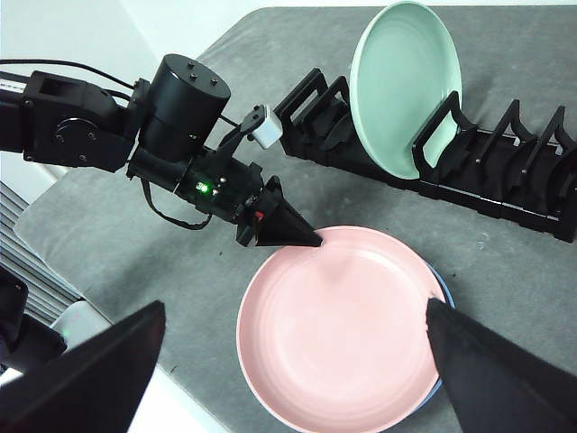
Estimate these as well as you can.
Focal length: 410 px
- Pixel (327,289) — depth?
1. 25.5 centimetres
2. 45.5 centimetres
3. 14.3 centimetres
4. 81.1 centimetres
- 2.
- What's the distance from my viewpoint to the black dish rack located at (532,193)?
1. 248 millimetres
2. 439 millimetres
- 2.
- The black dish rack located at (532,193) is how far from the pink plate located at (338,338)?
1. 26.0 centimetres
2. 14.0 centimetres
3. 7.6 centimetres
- 1.
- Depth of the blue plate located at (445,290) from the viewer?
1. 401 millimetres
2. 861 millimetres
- 1.
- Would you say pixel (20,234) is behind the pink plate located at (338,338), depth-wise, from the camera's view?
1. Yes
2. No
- 1.
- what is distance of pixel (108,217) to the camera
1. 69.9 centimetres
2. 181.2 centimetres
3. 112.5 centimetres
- 1.
